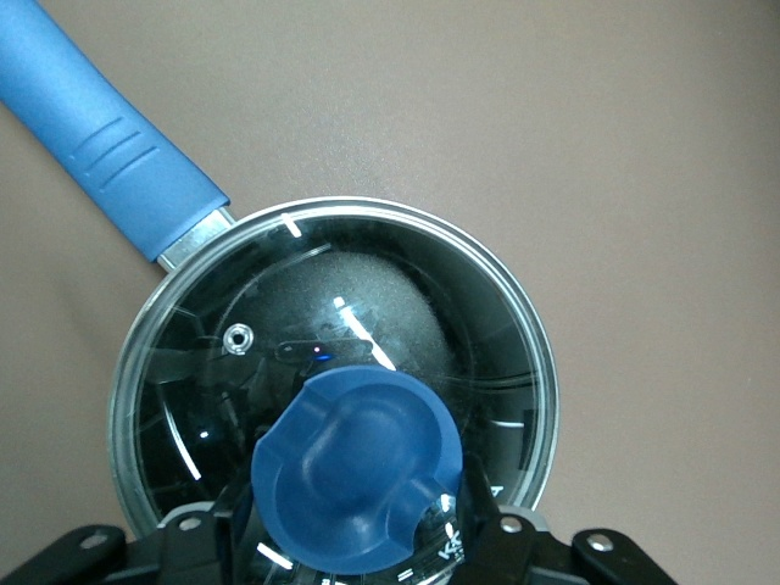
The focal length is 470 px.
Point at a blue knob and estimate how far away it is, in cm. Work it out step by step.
Location: (360, 469)
Opposite edges: (289, 554), (425, 385)
Size in the image = sqrt((425 - 289)**2 + (554 - 385)**2) = 217 px
True size ~ 5.9 cm
Distance from the camera = focal length * true size / size in the image = 470 * 5.9 / 217 = 12.8 cm
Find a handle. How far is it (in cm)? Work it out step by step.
Location: (117, 152)
Opposite edges: (56, 158), (121, 95)
Size in the image = sqrt((121 - 56)**2 + (158 - 95)**2) = 91 px
True size ~ 3.0 cm
Distance from the camera = focal length * true size / size in the image = 470 * 3.0 / 91 = 15.5 cm
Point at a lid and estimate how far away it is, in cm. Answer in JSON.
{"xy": [402, 280], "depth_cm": 21.7}
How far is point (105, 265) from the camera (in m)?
0.242
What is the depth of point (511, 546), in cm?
10.5
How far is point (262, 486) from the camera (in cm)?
12.9
